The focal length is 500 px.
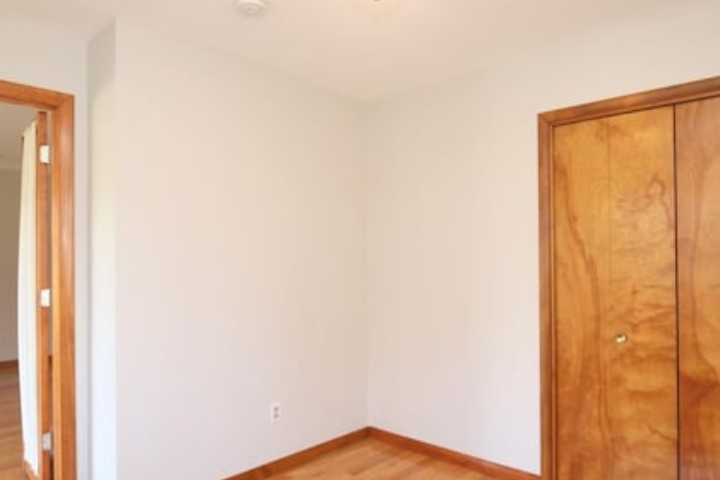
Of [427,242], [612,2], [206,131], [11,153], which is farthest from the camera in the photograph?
[11,153]

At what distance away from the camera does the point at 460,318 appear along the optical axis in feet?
10.3

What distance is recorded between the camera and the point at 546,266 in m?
2.72

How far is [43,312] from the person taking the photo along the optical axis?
2740 mm

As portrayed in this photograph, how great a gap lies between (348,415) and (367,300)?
830 mm

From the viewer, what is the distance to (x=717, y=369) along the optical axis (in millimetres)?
2219

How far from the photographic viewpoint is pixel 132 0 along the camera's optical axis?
231 centimetres

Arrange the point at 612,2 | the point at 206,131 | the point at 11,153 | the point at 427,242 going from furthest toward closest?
1. the point at 11,153
2. the point at 427,242
3. the point at 206,131
4. the point at 612,2

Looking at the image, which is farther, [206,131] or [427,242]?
[427,242]

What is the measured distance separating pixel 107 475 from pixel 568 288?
255 centimetres

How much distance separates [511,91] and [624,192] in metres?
0.88

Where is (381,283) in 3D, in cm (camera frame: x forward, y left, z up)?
(362, -16, -32)

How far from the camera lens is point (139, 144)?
2.53 meters

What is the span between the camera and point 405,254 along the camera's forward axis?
347cm

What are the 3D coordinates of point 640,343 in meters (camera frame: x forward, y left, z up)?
(2.44, -1.41, -0.52)

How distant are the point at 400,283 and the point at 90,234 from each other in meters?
1.91

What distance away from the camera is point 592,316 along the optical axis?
102 inches

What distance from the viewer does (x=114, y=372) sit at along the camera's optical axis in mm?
2431

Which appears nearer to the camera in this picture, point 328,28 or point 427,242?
point 328,28

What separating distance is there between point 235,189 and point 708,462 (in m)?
2.76

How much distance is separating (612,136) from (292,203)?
1.88 metres

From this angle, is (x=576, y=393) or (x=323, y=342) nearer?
(x=576, y=393)

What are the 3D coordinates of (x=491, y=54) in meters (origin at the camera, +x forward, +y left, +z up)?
(2.85, -0.75, 1.05)
